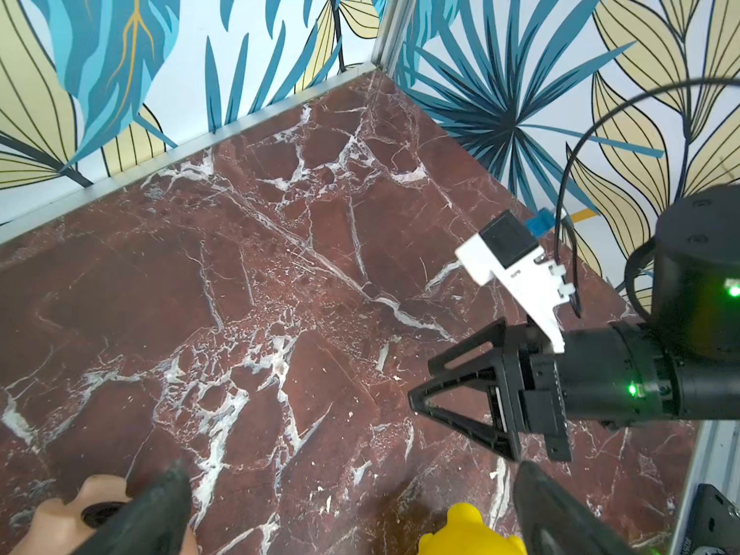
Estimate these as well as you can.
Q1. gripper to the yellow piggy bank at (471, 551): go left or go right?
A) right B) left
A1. A) right

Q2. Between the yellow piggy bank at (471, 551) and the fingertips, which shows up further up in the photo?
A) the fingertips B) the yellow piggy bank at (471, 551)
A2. A) the fingertips

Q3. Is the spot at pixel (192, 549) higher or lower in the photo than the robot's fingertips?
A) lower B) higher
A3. A) lower

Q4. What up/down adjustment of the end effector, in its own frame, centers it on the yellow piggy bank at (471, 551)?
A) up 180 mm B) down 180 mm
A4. B) down 180 mm

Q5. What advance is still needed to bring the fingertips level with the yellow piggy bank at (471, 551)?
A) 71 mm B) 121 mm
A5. A) 71 mm

